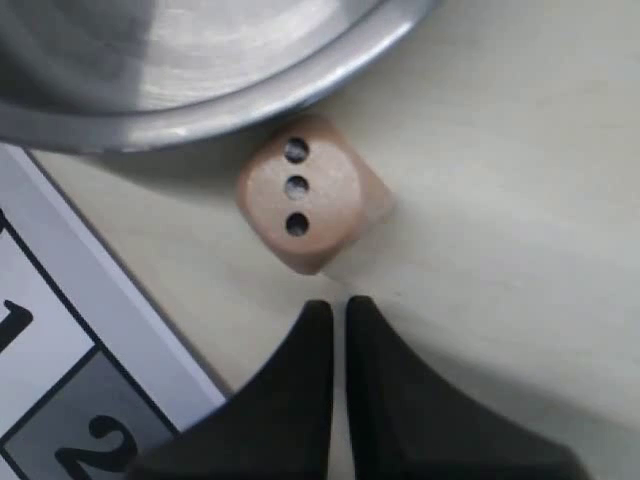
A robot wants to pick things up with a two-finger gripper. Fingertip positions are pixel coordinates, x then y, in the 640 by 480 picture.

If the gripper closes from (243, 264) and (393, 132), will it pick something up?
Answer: Yes

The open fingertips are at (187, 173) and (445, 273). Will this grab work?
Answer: Yes

